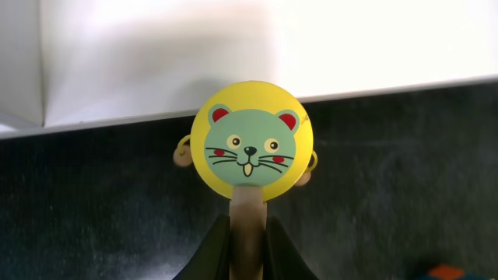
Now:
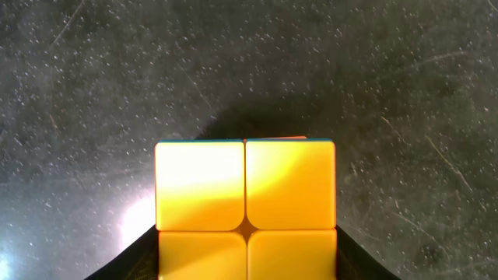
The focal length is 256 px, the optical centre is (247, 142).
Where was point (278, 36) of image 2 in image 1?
[434, 215]
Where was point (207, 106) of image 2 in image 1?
[415, 248]
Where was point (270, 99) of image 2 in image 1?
[437, 242]
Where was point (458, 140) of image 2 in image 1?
out of view
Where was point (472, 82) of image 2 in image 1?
out of view
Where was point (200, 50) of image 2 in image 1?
[408, 223]
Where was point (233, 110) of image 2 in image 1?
[425, 248]
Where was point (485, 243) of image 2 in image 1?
out of view
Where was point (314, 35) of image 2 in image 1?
[447, 213]
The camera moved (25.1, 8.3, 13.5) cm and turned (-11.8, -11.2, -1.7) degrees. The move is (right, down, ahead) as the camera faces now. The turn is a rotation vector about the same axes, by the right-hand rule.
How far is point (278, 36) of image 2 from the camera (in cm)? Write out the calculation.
In image 1: (434, 215)
Lens distortion: small
Without the rotation = (434, 215) rotated by (11.8, 11.2, 1.7) degrees = (512, 175)
Shift in x = 512 - 278 = 234 px
Pixels from centre = 512 - 247 = 265 px
Depth = (focal length × move right - pixels from centre × move ahead) / shift = (256 × 25.1 - 265 × 13.5) / 234 = (6425.6 - 3577.5) / 234 = 2848.1 / 234 = 12.2 cm
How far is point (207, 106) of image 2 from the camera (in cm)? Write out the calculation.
In image 1: (415, 248)
Lens distortion: small
Without the rotation = (415, 248) rotated by (11.8, 11.2, 1.7) degrees = (479, 208)
Shift in x = 479 - 207 = 272 px
Pixels from centre = 479 - 247 = 232 px
Depth = (focal length × move right - pixels from centre × move ahead) / shift = (256 × 25.1 - 232 × 13.5) / 272 = (6425.6 - 3132) / 272 = 3293.6 / 272 = 12.1 cm
